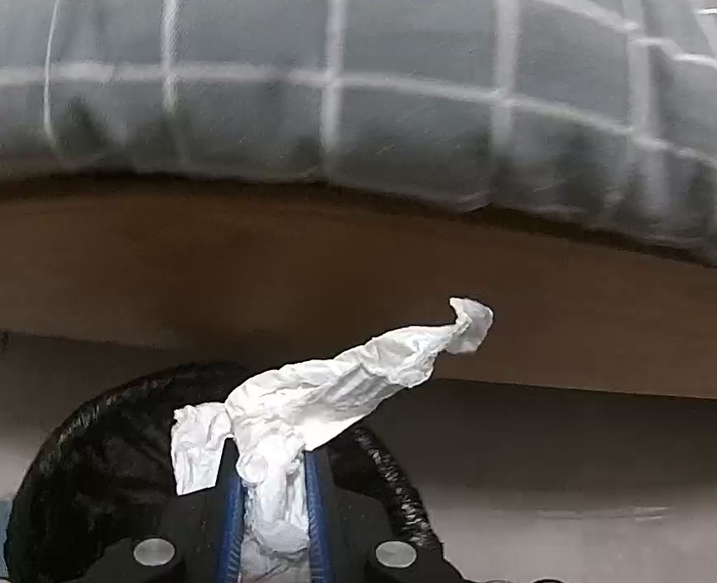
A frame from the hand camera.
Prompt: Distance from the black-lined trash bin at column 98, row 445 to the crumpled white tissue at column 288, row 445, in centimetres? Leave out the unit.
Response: 29.3

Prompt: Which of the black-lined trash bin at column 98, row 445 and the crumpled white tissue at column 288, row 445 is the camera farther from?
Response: black-lined trash bin

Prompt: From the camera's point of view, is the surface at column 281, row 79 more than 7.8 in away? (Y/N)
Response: N.

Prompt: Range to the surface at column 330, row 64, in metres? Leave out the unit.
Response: 0.136

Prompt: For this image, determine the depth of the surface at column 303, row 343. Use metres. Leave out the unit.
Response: 0.317

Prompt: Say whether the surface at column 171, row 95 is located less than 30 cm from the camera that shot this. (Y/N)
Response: Y.

